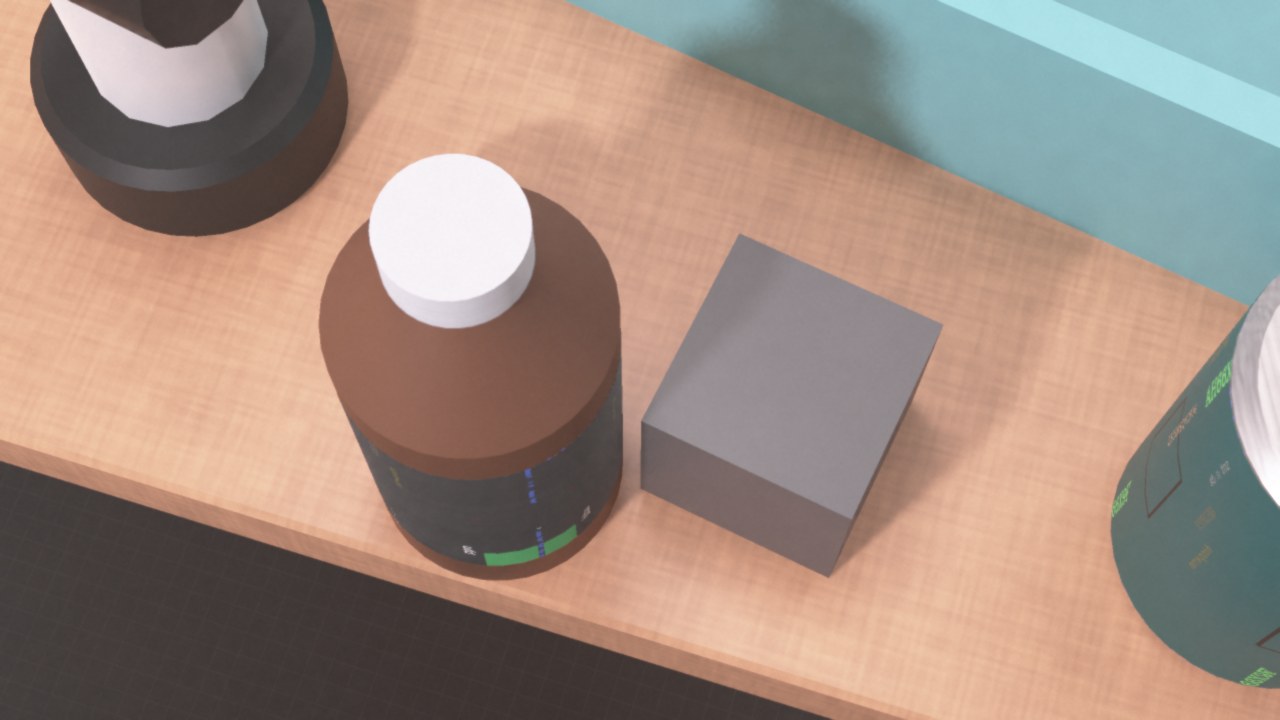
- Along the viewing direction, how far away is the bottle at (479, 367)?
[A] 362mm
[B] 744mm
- [A] 362mm
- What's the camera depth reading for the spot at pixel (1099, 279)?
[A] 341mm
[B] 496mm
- [B] 496mm
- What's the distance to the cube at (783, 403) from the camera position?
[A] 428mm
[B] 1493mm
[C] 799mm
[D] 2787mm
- [A] 428mm
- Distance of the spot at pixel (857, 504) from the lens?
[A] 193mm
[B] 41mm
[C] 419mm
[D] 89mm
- [C] 419mm
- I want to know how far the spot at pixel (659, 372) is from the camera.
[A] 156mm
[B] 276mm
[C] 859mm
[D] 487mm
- [D] 487mm
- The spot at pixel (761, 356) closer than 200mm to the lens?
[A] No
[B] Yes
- [A] No
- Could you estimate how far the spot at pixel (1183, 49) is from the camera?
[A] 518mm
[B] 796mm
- [A] 518mm
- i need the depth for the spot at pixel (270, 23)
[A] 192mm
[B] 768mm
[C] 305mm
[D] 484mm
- [D] 484mm
